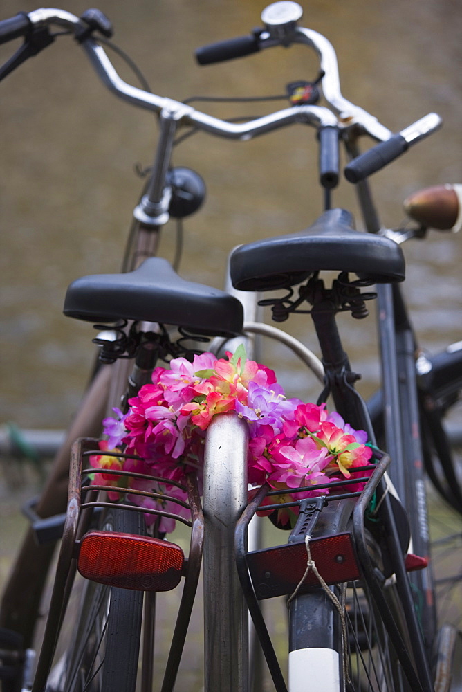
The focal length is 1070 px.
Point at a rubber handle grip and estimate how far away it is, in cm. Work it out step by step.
Pixel: (227, 49)
Edges: (196, 57), (258, 41)
Size in the image = √((258 − 196)² + (57 − 41)²) = 64 px
True size ≈ 11.5 cm
Depth = focal length × true size / size in the image = 1070 × 11.5 / 64 = 192.3 cm
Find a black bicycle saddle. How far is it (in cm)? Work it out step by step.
Pixel: (155, 300)
Edges: (68, 289), (242, 311)
Size in the image = √((242 − 68)² + (311 − 289)²) = 175 px
True size ≈ 21.9 cm
Depth = focal length × true size / size in the image = 1070 × 21.9 / 175 = 133.9 cm
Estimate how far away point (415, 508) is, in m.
1.713
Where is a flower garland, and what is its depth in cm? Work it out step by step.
Pixel: (189, 415)
Edges: (104, 428), (366, 438)
Size in the image = √((366 − 104)² + (438 − 428)²) = 262 px
True size ≈ 31.2 cm
Depth = focal length × true size / size in the image = 1070 × 31.2 / 262 = 127.4 cm
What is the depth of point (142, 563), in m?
1.142
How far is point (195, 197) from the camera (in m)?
1.980
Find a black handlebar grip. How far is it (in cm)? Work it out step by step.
Pixel: (375, 158)
Edges: (345, 177), (405, 140)
Size in the image = √((405 − 345)² + (177 − 140)²) = 70 px
True size ≈ 10.1 cm
Depth = focal length × true size / size in the image = 1070 × 10.1 / 70 = 154.4 cm
